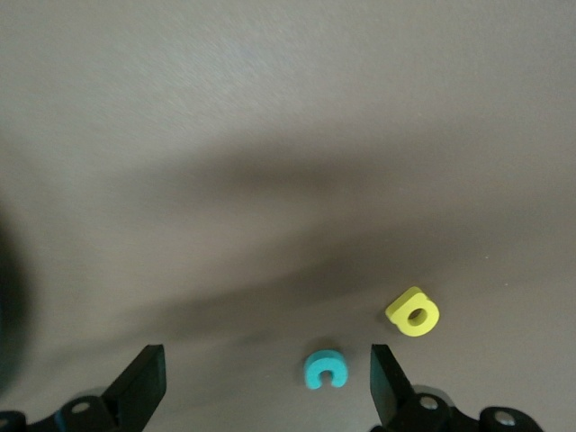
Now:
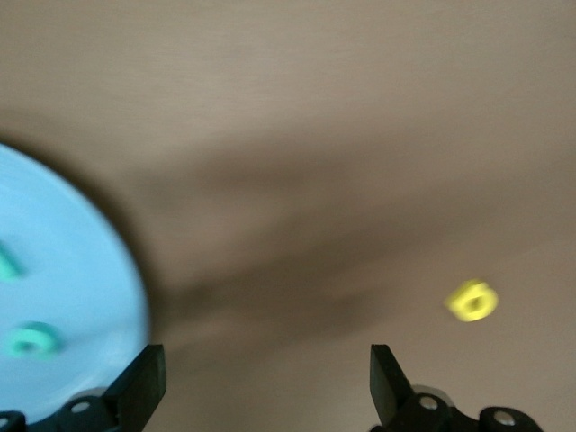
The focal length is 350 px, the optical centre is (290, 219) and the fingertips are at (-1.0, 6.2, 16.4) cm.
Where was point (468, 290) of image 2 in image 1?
[410, 300]
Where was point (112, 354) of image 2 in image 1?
out of view
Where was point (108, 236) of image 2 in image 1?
out of view
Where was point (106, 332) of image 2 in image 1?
out of view
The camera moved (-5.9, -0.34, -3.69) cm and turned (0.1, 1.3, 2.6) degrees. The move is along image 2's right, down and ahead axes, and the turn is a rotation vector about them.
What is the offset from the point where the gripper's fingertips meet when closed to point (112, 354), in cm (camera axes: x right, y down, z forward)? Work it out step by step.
In image 1: out of view, so can't triangulate
Estimated depth ≈ 20.9 cm
Right of the camera ≈ -10.8 cm
Down from the camera ≈ 8.1 cm
Offset = (right, down, depth) - fingertips = (-10.8, 8.1, 20.9) - (-1.0, 6.2, 16.4) = (-9.8, 1.9, 4.5) cm
Between the fingers? no
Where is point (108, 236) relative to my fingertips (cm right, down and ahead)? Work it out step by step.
In image 1: out of view, so can't triangulate
Estimated depth ≈ 18.6 cm
Right of the camera = (x - centre x) * depth / focal length = (108 - 290) * 18.6 / 350 = -9.7 cm
Down from the camera = (y - centre y) * depth / focal length = (236 - 219) * 18.6 / 350 = 0.9 cm
Offset = (right, down, depth) - fingertips = (-9.7, 0.9, 18.6) - (-1.0, 6.2, 16.4) = (-8.7, -5.3, 2.2) cm
Between the fingers? no
